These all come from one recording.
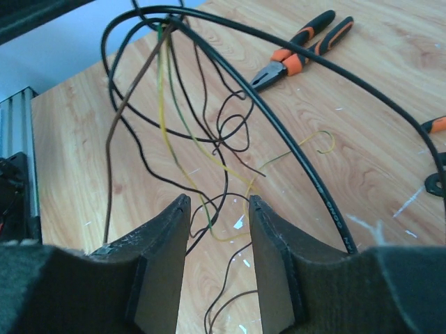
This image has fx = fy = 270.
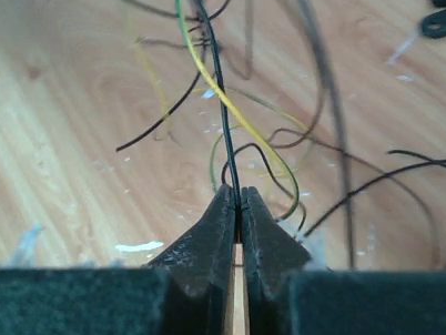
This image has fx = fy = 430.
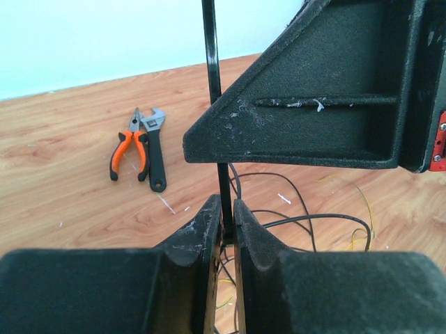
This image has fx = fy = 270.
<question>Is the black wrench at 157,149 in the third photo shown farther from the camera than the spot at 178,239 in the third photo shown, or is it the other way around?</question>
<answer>The black wrench at 157,149 in the third photo shown.</answer>
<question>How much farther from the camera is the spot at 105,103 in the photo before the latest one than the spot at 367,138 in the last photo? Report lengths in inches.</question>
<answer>10.7 inches.</answer>
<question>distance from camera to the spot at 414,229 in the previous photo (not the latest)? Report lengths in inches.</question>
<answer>11.2 inches.</answer>
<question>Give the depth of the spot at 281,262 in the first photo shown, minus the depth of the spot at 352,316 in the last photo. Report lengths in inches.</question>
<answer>1.6 inches.</answer>
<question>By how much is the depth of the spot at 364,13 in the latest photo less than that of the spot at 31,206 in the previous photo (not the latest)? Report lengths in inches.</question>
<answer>10.0 inches.</answer>
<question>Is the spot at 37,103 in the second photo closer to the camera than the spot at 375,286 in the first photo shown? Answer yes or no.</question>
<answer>No.</answer>
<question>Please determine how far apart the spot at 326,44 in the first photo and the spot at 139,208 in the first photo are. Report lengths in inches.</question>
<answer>13.5 inches.</answer>
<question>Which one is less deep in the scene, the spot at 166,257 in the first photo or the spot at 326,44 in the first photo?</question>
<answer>The spot at 166,257 in the first photo.</answer>
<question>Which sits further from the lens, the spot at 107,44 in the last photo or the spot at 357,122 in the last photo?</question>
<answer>The spot at 107,44 in the last photo.</answer>
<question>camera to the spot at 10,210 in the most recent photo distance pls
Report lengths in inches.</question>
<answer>13.8 inches.</answer>
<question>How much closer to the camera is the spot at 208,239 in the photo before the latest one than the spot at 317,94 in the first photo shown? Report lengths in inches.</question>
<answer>10.4 inches.</answer>
